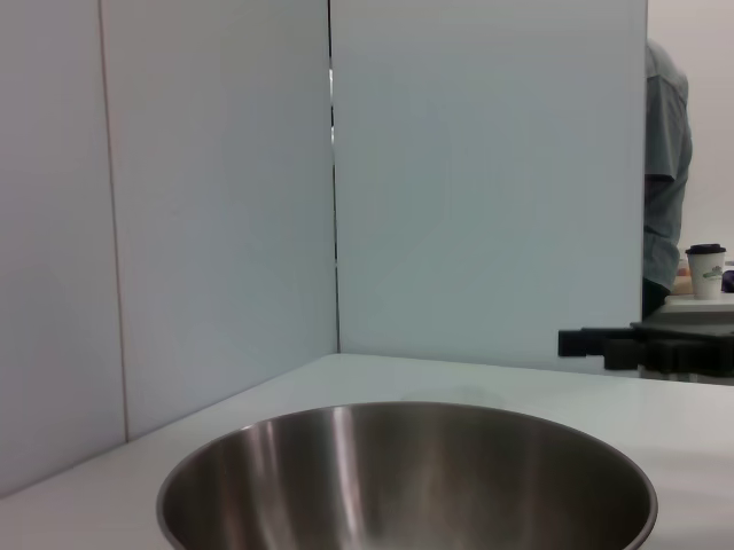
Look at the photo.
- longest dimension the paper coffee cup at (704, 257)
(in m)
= 0.12
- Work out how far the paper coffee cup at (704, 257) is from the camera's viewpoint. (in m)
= 1.54
